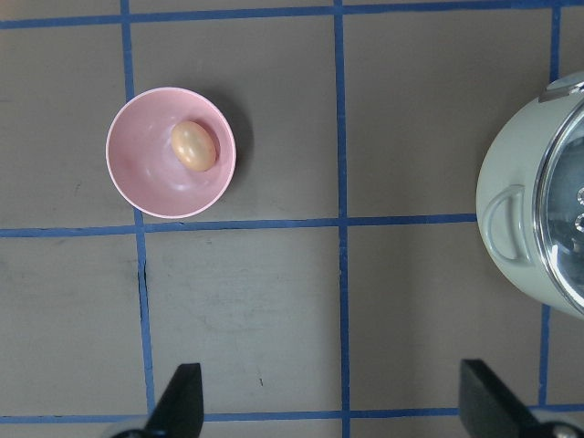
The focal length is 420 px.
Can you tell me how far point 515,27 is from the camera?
47.3 centimetres

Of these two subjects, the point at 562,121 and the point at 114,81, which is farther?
the point at 114,81

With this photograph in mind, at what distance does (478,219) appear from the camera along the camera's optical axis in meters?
0.479

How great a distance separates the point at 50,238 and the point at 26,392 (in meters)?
0.199

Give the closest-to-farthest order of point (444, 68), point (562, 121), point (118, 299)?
point (562, 121) < point (444, 68) < point (118, 299)

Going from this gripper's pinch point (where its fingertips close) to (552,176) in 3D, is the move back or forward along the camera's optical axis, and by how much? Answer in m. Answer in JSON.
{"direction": "forward", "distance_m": 0.198}

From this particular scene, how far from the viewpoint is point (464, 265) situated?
50.0 centimetres

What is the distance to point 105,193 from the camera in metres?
0.499

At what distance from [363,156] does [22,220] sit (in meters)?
0.411

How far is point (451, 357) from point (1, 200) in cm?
57.0

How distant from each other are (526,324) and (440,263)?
5.05 inches

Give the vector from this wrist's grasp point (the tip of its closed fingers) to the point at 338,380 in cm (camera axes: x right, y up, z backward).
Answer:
(4.1, -13.8, -35.6)

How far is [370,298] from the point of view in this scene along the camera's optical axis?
0.506 m

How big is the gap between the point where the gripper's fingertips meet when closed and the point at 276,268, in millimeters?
345

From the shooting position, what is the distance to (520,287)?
1.481 feet

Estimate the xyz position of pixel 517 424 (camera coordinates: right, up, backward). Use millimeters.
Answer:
(58, -53, -109)

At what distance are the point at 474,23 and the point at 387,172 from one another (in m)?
0.191

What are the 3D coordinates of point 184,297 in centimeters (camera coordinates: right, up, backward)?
(-13.2, -9.2, -50.9)

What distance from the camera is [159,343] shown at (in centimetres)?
51.6

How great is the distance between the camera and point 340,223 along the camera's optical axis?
0.498m

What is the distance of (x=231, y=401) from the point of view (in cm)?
52.1

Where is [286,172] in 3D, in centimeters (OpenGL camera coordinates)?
(-1.0, 5.7, -49.3)

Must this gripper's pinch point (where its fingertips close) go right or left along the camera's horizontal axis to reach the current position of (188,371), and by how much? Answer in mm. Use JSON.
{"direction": "left", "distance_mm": 47}

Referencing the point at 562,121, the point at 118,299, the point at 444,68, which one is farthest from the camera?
the point at 118,299

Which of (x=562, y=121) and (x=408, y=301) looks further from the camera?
(x=408, y=301)

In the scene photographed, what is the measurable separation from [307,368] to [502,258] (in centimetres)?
26.2

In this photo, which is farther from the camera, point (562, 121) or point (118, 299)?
point (118, 299)
